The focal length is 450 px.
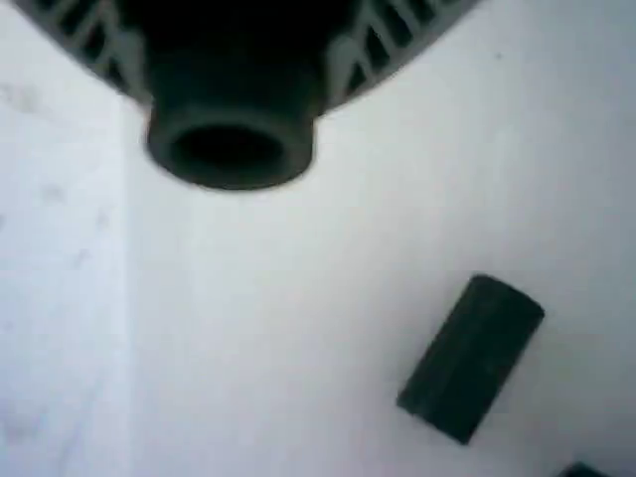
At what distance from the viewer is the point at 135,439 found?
239 mm

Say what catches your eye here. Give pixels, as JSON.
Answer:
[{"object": "black sleeve", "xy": [232, 144]}]

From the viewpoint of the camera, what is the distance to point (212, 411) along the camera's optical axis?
238mm

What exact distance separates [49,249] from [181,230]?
67mm

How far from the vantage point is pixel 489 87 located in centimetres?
21.7

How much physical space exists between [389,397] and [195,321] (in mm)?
109

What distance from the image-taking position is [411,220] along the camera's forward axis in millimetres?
226

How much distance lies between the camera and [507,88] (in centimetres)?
21.7

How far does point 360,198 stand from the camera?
224 mm

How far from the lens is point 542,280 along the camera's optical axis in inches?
9.04

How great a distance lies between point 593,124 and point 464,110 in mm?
63

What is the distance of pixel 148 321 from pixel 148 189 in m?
0.068

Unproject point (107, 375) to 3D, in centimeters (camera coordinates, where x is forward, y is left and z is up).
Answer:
(23.5, 11.5, -7.1)

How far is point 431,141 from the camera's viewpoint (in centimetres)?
22.0

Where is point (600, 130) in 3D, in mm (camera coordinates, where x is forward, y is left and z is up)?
(220, -133, 53)
